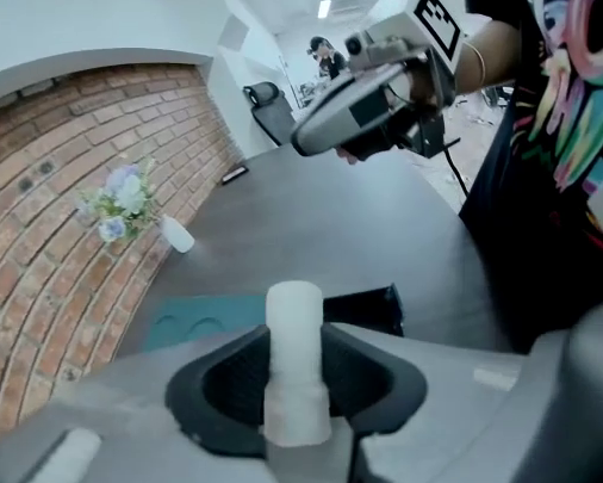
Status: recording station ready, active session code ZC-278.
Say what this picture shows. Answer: A gripper holds a white cylindrical object over a dark table beside a brick wall, while a person holds another device nearby.
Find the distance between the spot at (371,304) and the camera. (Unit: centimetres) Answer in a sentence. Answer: I'd estimate 22.2 centimetres.
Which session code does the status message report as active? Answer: The active session code is ZC-278.
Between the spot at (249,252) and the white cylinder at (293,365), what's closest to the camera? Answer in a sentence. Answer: It's the white cylinder at (293,365).
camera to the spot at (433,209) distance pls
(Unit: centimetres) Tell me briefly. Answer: Maybe 31.3 centimetres.
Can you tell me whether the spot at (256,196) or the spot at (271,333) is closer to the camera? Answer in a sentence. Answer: It looks like the spot at (271,333) is nearer.
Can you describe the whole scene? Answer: A wide-angle view looks along a dark table next to a brick wall, with pale flowers in a white vase and a black gripper holding a white cylindrical object in front. On the right, someone in a colourful patterned top holds a device with a black-and-white square marker. Another person and a dark chair can be seen in the background.
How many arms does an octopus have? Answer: An octopus has eight arms.
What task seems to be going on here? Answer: Gripping a white cylindrical object
